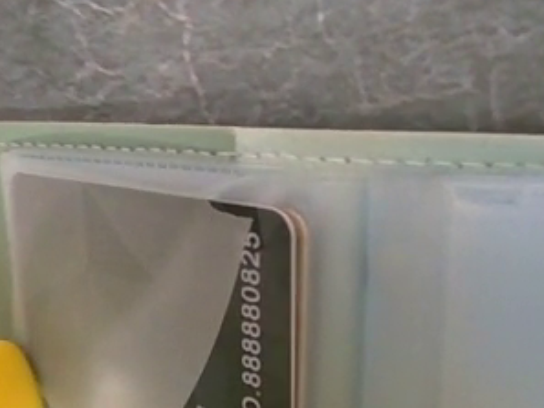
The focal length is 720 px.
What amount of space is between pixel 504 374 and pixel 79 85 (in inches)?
2.84

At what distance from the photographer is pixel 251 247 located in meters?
0.10

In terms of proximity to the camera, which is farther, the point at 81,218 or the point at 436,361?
the point at 81,218

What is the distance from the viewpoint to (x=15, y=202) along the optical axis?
119 mm

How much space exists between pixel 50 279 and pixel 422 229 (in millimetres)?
64

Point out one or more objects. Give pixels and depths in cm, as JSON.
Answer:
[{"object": "holder", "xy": [513, 154], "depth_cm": 8.4}]

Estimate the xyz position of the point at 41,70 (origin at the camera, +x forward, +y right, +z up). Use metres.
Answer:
(0.112, -0.037, 0.021)

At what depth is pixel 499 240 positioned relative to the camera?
0.273 ft

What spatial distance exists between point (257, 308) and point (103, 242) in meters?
0.03

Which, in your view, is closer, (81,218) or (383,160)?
(383,160)

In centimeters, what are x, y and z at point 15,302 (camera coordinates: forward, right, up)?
(12.4, -4.6, -1.8)

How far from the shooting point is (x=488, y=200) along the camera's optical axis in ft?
0.27

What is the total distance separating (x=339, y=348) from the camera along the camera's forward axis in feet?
0.31

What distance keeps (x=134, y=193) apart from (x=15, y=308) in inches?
1.48

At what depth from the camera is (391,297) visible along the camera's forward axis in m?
0.09

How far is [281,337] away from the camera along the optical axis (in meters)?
0.10

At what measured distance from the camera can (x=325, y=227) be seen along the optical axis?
0.09 m
